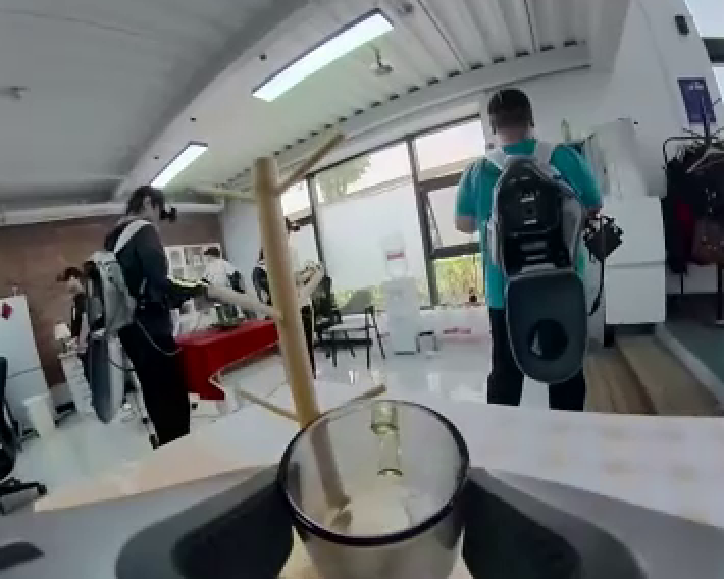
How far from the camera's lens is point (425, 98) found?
309.6cm

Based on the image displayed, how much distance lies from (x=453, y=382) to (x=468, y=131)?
9.091 feet

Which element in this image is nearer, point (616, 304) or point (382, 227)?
point (616, 304)

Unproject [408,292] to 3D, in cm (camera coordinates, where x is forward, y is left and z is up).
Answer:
(331.9, -50.7, -2.9)

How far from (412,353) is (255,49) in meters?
3.104

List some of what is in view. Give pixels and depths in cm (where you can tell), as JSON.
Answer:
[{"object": "clear glass cup", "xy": [374, 524]}, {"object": "backpack", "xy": [531, 266]}, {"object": "mug tree", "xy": [280, 298], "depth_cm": 23.9}]

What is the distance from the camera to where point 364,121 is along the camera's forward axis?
353.0 centimetres

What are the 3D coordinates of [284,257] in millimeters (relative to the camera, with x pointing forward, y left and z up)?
(241, 61, 25)

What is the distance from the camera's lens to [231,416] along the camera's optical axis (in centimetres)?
57.0

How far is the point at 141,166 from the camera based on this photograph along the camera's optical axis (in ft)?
10.202

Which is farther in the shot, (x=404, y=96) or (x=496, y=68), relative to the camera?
(x=404, y=96)

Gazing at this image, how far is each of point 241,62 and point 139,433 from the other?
10.077 ft

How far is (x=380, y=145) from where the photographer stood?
387.6 centimetres

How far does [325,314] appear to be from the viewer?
3.530 m

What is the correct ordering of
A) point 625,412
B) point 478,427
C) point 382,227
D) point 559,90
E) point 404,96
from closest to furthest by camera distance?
point 478,427 → point 625,412 → point 559,90 → point 404,96 → point 382,227

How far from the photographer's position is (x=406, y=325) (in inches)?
132.94

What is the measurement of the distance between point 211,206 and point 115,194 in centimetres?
159.2

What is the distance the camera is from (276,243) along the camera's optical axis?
237mm
